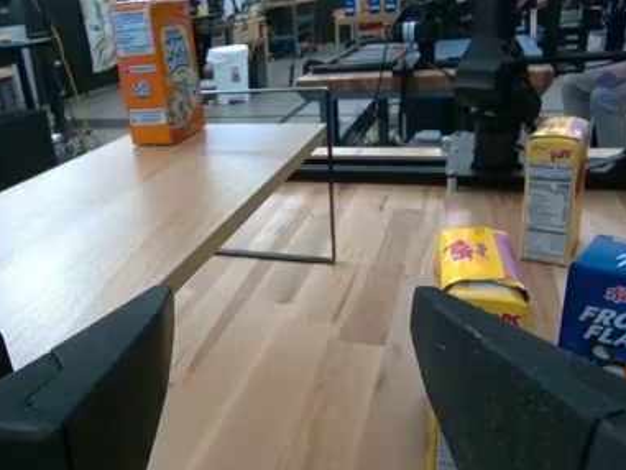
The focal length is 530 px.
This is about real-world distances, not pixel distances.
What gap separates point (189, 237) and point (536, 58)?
1.766 m

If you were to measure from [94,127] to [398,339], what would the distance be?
16.899ft

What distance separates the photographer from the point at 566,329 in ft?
0.984

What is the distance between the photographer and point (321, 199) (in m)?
0.732

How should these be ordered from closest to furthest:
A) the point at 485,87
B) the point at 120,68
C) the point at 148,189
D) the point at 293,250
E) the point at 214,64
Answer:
1. the point at 148,189
2. the point at 120,68
3. the point at 293,250
4. the point at 485,87
5. the point at 214,64

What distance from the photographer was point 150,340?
3.31 inches

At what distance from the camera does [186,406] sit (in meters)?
0.374

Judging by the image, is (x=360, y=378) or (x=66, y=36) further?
(x=66, y=36)

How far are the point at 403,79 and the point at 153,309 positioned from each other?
1735mm

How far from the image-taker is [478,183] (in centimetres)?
73.2

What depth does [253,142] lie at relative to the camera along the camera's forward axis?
0.457 metres

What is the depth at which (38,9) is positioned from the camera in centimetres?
415.8

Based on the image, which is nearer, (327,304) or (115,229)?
(115,229)

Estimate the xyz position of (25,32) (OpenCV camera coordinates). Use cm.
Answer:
(-219.2, -155.2, 378.2)

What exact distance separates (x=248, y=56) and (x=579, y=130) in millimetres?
5339

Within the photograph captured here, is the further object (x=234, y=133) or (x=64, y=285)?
(x=234, y=133)

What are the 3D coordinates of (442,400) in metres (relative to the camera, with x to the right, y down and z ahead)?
(0.022, 0.029, 0.096)

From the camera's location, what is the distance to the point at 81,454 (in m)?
0.061

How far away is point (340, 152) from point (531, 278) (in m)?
0.477

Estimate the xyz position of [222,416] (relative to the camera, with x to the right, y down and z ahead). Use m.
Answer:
(-0.063, 0.124, 0.363)

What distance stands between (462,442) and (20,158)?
3585 mm

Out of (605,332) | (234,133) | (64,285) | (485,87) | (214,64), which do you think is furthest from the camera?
(214,64)

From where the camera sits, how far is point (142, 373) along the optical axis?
0.081m
